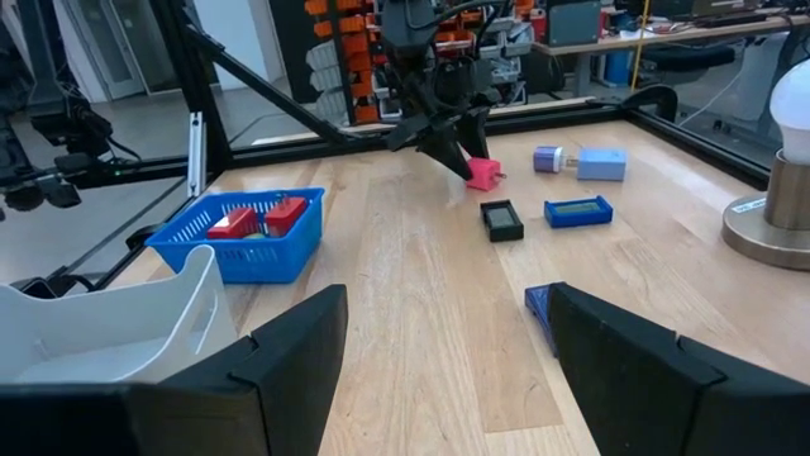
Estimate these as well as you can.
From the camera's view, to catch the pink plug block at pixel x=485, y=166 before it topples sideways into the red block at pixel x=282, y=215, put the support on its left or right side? left
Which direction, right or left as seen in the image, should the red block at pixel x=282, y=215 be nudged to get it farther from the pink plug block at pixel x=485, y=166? left
